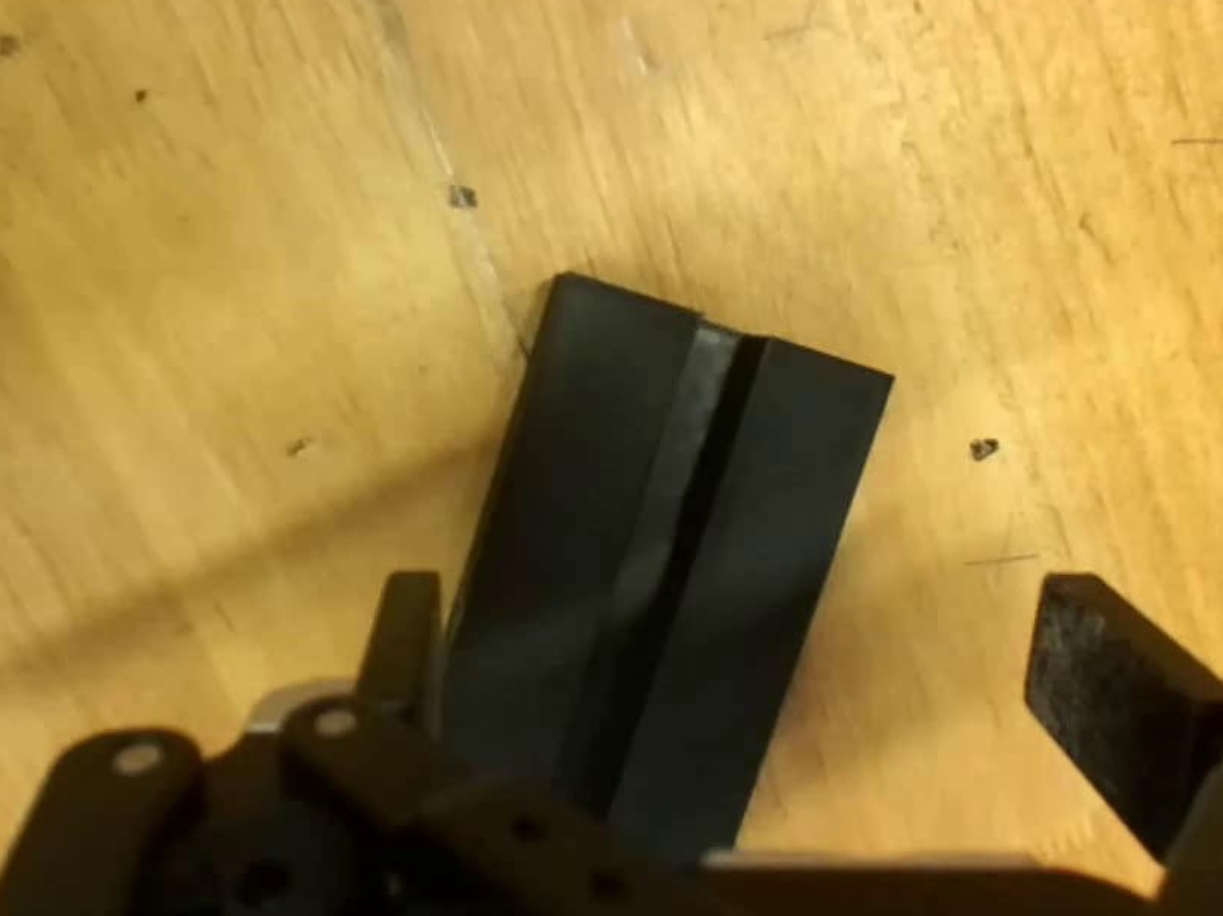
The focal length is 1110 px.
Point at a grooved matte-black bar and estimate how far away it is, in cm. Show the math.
Position in the image: (690, 430)
Endpoints: (482, 520), (806, 626)
Size in the image = sqrt((806 - 482)^2 + (626 - 520)^2) = 341 px
Physical size ≈ 6.4 cm
Depth = focal length * physical size / size in the image = 1110 * 6.4 / 341 = 20.8 cm
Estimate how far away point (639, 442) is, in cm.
19.6
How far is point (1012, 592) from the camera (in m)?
0.225
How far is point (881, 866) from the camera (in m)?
0.095
